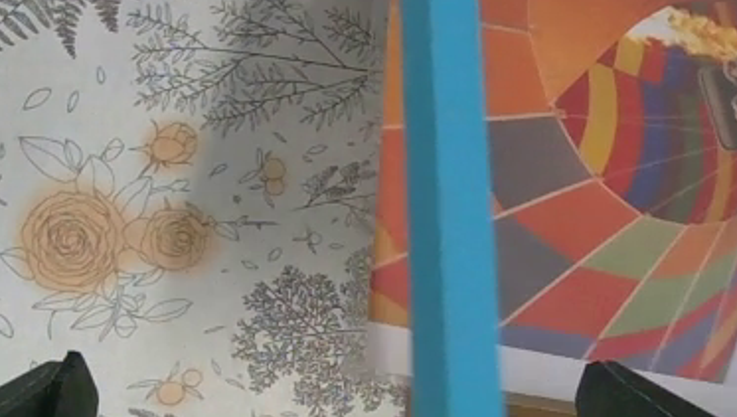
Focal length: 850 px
- Measure the straight-line distance from the spot at <226, 143> to the spot at <54, 30>. Measure in millimeters. A rough figure will do.
- roughly 81 millimetres
- Say the depth of the spot at <704, 263>. Measure in millimeters. A rough figure will do.
- Maybe 327 millimetres.
- What's the range from the camera to the spot at <295, 87>? Measure in millimeters. A rough figure will do.
- It's 373 millimetres away.
- What's the range from the camera to the spot at <283, 384>? Measure in millimeters. A rough figure will do.
- Estimated at 382 millimetres.
